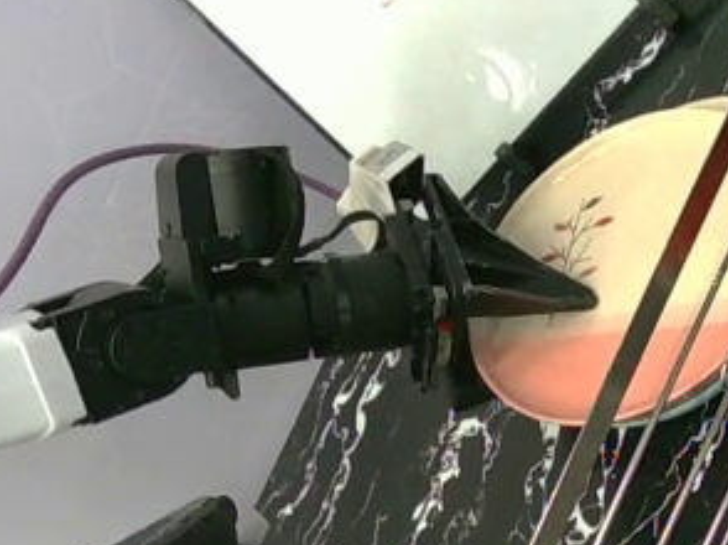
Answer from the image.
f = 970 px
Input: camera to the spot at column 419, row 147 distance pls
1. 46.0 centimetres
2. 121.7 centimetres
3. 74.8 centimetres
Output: 3
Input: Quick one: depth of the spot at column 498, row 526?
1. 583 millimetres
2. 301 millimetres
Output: 1
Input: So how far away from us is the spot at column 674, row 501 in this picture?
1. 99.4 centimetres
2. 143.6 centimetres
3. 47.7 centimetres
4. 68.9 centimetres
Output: 3
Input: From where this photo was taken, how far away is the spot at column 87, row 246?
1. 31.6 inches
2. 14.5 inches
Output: 1
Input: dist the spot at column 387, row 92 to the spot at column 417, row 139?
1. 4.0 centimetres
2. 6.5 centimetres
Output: 1
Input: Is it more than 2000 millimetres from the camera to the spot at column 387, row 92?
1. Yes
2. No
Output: 2
